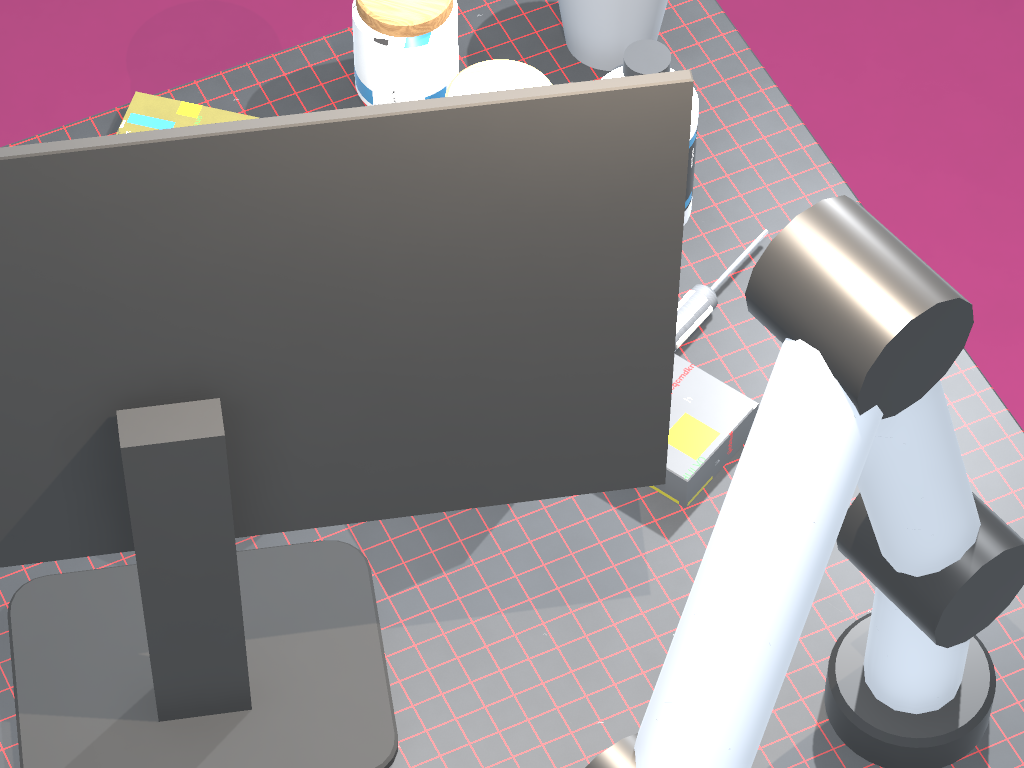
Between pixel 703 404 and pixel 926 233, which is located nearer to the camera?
pixel 703 404

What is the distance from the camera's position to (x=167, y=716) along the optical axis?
2.030 meters

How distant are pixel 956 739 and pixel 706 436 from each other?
258 millimetres

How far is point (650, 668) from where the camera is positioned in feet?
6.790

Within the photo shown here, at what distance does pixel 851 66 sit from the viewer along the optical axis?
3.391m

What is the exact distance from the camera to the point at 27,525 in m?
1.905

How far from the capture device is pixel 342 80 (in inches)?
92.80

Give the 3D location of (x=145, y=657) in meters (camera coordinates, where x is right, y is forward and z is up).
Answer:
(-0.218, 2.060, -0.163)

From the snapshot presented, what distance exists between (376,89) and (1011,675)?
59.0cm

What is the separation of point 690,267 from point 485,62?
0.618 ft

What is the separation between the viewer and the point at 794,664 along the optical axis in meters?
2.072

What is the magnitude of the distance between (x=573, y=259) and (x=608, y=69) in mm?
586

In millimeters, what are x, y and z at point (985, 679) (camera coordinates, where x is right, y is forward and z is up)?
(277, 2025, -173)

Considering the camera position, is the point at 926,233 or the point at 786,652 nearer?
the point at 786,652

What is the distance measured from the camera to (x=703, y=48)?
2.377 metres

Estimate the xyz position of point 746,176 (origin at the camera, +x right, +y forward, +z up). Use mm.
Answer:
(156, 2307, 138)

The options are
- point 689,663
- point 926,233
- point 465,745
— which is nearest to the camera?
point 689,663

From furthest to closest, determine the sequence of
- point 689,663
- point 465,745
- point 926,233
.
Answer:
point 926,233 → point 465,745 → point 689,663

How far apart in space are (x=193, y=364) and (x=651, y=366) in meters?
0.251

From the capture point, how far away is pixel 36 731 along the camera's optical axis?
2.028 m

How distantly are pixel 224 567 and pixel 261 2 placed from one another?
5.234 feet

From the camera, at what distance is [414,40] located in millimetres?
2273

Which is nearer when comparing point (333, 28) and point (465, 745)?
point (465, 745)
